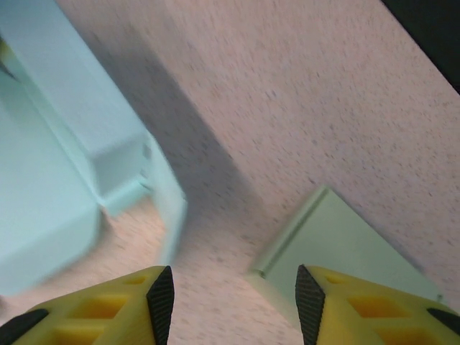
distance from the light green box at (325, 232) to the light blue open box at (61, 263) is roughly 0.22 metres
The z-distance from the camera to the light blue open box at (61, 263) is 0.23 metres.
